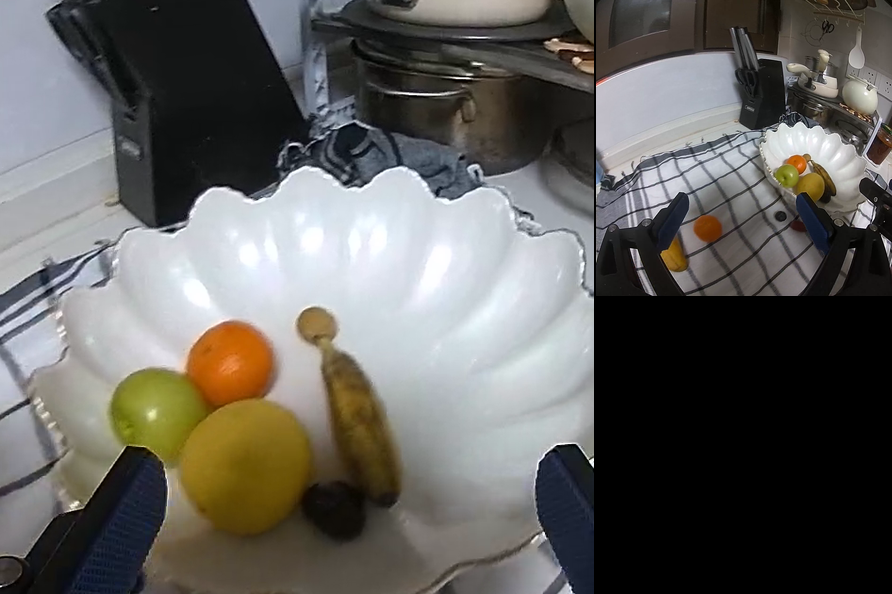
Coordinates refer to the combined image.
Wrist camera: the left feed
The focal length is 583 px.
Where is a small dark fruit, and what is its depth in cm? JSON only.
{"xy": [334, 506], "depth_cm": 23.4}
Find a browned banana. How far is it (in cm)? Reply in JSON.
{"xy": [360, 429], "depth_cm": 25.4}
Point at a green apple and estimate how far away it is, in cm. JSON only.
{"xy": [156, 409], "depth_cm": 25.0}
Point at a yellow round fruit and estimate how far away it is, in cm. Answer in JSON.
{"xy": [247, 466], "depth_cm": 22.1}
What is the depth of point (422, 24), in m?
0.44
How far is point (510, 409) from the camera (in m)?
0.29
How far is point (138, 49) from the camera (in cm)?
36.0
